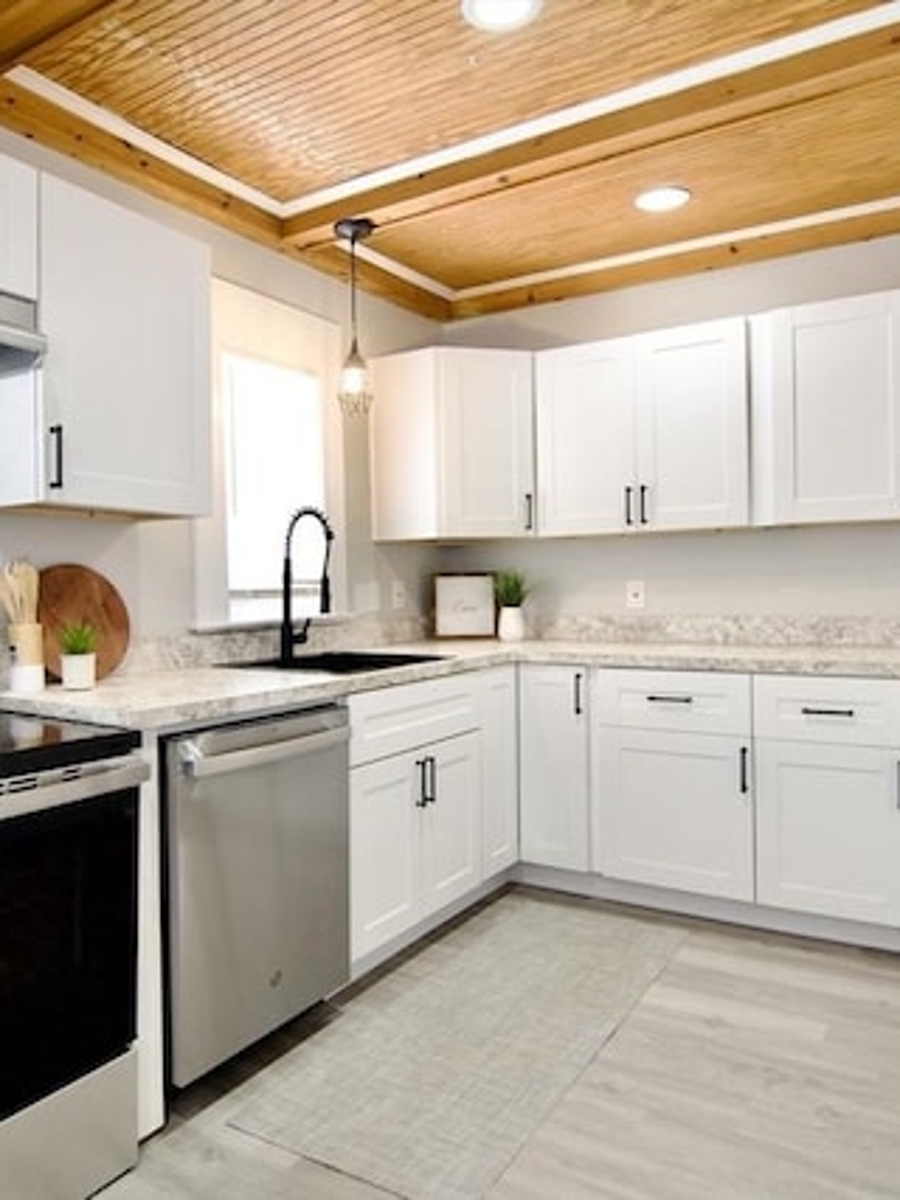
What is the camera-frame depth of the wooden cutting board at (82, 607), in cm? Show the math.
Edge pixels: (57, 563), (58, 679)
True span parallel to the image plane ≈ 33.2 cm
Span in pixels = sqrt((58 - 57)^2 + (679 - 563)^2) = 116 px
Focal length ≈ 890 px
Distance from the camera = focal length * true span / span in pixels = 890 * 33.2 / 116 = 254.7 cm
